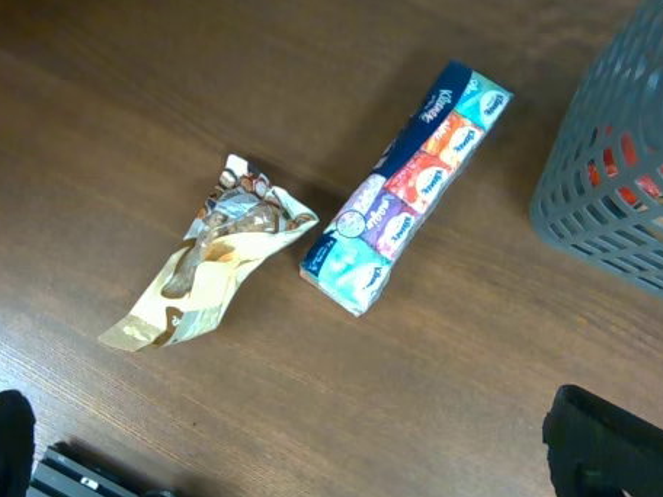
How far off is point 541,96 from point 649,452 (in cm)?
54.5

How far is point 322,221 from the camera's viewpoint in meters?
0.49

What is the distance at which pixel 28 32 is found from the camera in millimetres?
511

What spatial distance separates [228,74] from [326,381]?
34.5 centimetres

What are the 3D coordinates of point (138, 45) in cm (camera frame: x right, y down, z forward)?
(-21.6, -22.7, 51.8)

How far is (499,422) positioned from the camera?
1.513ft

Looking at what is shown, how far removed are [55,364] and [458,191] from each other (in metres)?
0.44

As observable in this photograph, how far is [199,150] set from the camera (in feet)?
1.63

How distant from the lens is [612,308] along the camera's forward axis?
1.626ft

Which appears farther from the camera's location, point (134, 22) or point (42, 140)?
point (134, 22)

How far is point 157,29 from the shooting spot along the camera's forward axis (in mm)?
524

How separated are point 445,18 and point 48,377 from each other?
576 millimetres

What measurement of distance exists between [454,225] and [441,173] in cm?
7.4

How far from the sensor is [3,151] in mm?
478

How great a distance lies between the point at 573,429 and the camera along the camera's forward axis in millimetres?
93

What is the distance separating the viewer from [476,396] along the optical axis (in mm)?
465

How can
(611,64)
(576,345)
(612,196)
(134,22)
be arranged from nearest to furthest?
(612,196) → (611,64) → (576,345) → (134,22)

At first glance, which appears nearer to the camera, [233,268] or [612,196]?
[612,196]

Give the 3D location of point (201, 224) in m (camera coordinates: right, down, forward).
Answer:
(-0.129, -0.024, 0.461)

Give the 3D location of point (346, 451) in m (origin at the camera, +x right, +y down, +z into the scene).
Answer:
(0.014, 0.191, 0.444)

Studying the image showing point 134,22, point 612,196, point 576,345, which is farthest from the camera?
point 134,22

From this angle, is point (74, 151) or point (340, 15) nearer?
point (74, 151)

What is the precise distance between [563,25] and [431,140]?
26.8cm
